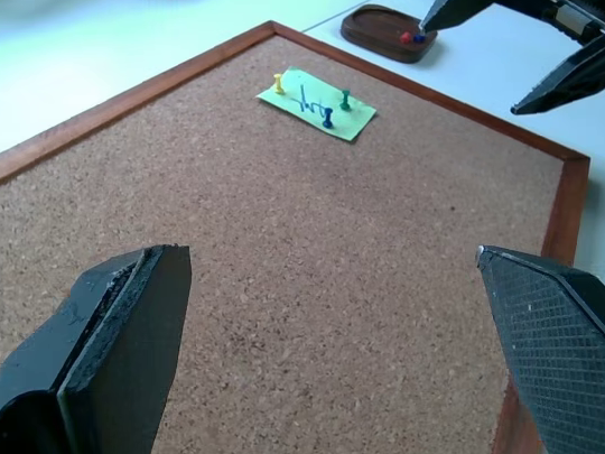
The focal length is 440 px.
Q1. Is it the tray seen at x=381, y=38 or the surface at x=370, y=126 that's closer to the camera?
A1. It looks like the surface at x=370, y=126 is nearer.

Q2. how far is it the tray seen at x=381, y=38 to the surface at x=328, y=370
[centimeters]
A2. About 32.7 cm.

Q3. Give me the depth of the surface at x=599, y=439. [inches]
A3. That's 2.6 in.

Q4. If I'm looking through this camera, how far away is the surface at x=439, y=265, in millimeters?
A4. Roughly 242 mm from the viewpoint.

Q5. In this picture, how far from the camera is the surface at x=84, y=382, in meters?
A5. I'd estimate 0.056 m.

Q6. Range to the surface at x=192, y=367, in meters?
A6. Roughly 0.175 m from the viewpoint.

